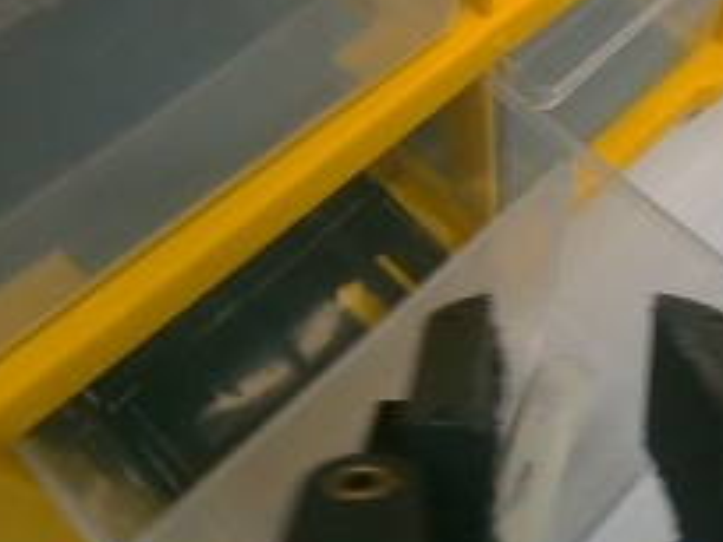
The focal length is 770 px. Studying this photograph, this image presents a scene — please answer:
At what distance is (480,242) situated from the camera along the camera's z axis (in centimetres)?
15.9

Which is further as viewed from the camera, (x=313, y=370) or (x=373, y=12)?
(x=313, y=370)

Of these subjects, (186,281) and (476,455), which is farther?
(186,281)

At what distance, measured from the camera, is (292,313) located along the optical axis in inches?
9.74

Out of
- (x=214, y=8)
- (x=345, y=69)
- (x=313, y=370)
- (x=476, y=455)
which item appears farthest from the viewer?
(x=313, y=370)

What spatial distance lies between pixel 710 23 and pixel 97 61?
0.220 m

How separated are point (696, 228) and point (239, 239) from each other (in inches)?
7.12

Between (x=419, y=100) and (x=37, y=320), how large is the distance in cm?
8.0

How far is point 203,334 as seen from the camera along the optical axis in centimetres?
24.9

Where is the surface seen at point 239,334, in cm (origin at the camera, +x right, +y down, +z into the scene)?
(-3.6, 2.0, 24.7)

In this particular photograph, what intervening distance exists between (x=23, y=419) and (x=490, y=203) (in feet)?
0.408

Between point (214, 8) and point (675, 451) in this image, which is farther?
point (214, 8)

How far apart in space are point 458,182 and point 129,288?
10.6 cm

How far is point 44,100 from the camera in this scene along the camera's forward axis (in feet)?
0.379

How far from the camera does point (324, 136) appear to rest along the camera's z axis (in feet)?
0.497

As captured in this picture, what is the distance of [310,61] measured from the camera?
5.49 inches

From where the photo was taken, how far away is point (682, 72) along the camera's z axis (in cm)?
26.5

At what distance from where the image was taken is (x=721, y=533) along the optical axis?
0.225 ft

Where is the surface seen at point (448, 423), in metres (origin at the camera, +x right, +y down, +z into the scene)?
(0.009, 0.015, 0.075)

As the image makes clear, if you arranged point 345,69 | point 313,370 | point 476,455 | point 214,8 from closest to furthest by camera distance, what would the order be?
point 476,455 < point 214,8 < point 345,69 < point 313,370

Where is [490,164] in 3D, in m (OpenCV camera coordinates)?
(0.033, -0.027, 0.196)

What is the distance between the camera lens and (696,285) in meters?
0.152

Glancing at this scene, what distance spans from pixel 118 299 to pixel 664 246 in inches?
4.15
